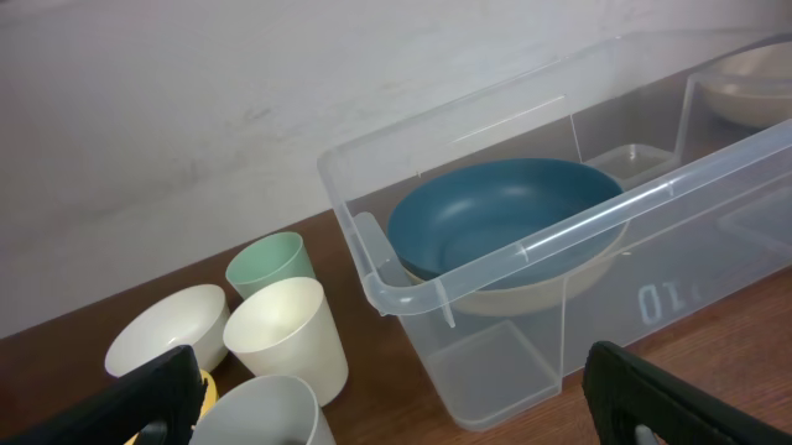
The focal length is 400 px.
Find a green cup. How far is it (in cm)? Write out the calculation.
Location: (265, 260)
Edge pixels: (225, 276), (306, 252)
Apparent size = sqrt((306 - 225)^2 + (276 - 252)^2) = 84 px
True size: about 8.2 cm
Distance from the camera = focal length * true size / apparent size = 400 * 8.2 / 84 = 39.0 cm
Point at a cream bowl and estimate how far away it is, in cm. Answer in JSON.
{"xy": [186, 320], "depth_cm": 44.1}
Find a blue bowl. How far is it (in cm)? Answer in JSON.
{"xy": [490, 203], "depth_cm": 42.9}
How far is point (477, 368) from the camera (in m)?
0.23
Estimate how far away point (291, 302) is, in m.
0.33
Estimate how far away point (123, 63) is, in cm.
49.4
